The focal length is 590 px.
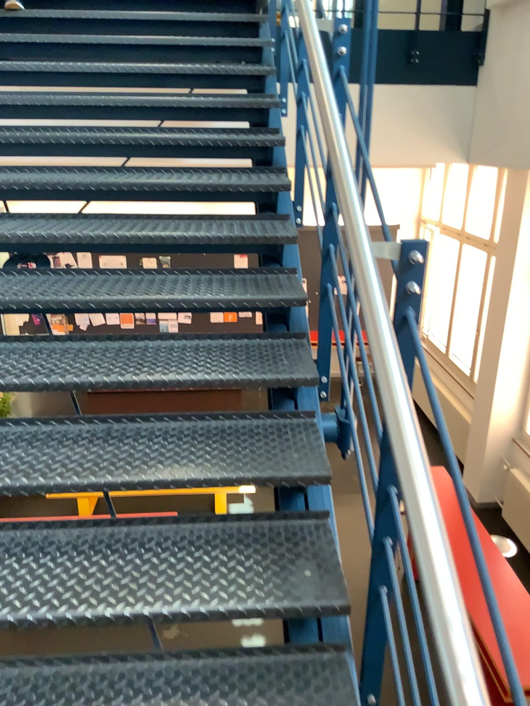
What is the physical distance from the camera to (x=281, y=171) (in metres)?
2.69

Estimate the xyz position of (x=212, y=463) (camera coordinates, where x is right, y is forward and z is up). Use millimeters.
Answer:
(-145, 1652, -333)

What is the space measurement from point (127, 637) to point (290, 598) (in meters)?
0.39

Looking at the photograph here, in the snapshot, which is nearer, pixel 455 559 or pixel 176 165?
pixel 455 559

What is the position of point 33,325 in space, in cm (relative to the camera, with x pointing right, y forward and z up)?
(-80, 203, 7)

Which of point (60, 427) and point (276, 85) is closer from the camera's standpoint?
point (60, 427)

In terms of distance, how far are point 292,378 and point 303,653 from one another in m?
0.78

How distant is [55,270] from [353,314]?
3.87ft

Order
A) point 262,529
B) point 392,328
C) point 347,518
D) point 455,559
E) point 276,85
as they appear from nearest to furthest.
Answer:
point 455,559 → point 392,328 → point 347,518 → point 262,529 → point 276,85

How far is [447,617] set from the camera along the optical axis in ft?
2.02

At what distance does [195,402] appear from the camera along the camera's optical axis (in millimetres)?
1839

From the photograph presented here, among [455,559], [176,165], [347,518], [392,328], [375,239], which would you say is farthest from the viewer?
[176,165]

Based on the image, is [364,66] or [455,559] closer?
[455,559]

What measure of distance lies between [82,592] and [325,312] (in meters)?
1.06

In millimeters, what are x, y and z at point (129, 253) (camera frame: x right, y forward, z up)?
(-511, 2232, 349)

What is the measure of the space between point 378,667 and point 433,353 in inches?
31.9

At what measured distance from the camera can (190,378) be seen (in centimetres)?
181

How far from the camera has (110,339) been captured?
203cm

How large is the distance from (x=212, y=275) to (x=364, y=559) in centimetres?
116

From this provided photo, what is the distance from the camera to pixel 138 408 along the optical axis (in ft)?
5.95

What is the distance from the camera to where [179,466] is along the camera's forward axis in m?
1.64

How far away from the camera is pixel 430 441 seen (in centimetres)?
95

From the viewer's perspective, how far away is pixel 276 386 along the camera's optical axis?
6.24ft
